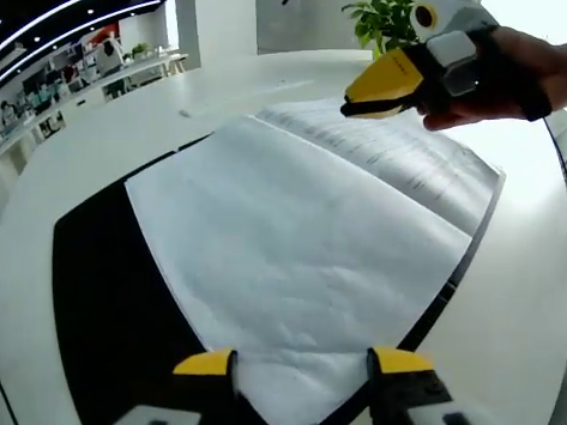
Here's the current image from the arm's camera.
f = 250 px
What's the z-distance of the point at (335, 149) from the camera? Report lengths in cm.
25.0
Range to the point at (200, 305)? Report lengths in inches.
5.5
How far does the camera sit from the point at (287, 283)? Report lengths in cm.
14.8
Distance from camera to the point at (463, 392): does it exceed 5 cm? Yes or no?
Yes
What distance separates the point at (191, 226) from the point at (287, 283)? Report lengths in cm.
9.1
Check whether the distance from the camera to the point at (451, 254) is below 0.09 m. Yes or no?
No
